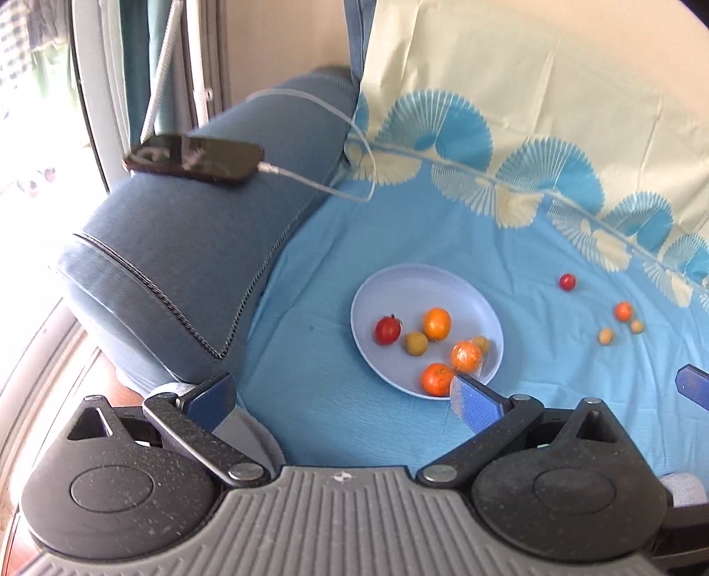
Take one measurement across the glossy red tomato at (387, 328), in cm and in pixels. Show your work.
Real size ≈ 3.5 cm
Endpoints: (377, 342), (397, 318)
Size in the image = √((397 - 377)² + (342 - 318)²) = 31 px
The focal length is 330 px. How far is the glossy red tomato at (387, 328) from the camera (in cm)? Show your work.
Distance from the camera = focal length · real size / size in the image = 330 · 3.5 / 31 = 37.3 cm
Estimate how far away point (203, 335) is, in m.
0.274
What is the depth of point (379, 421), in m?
0.324
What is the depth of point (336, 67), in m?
0.723
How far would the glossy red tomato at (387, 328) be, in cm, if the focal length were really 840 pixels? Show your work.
Distance from the camera = focal length · real size / size in the image = 840 · 3.5 / 31 = 94.8 cm
